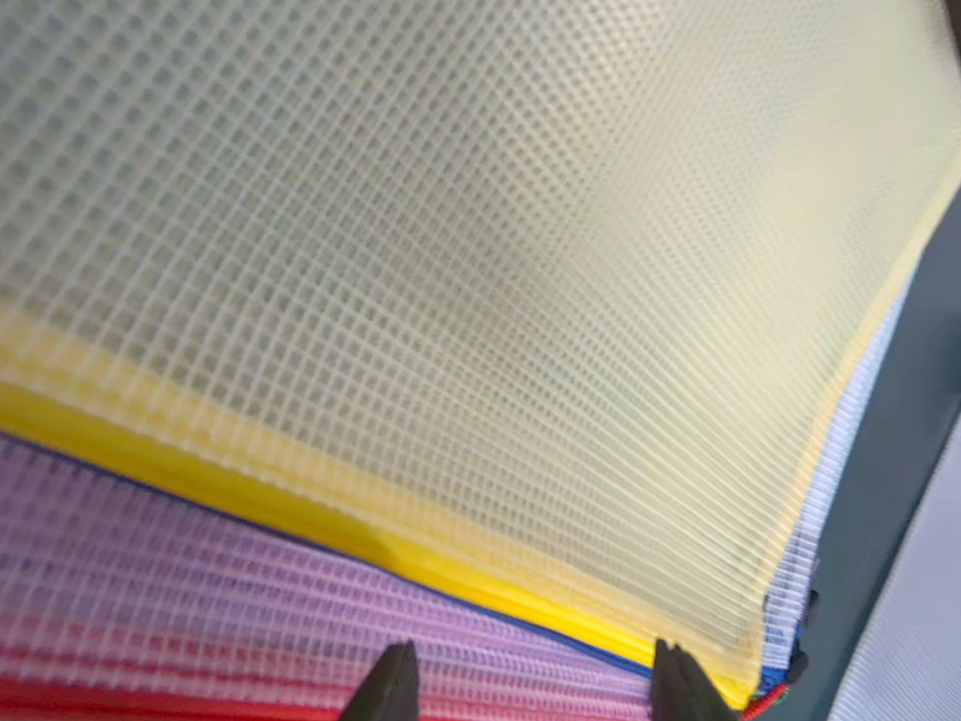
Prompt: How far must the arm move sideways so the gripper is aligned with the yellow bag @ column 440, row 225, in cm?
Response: Maybe 1.9 centimetres to the left.

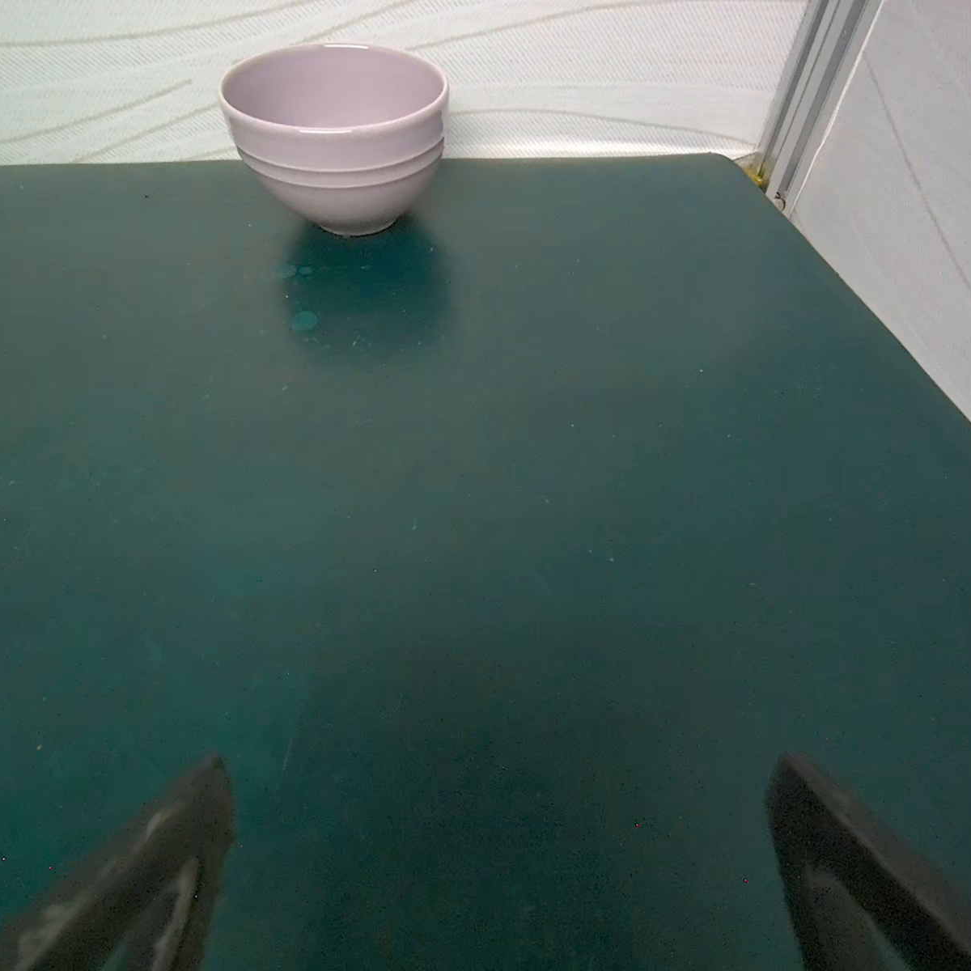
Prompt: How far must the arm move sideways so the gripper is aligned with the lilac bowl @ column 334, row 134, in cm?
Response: Maybe 8.0 centimetres to the left.

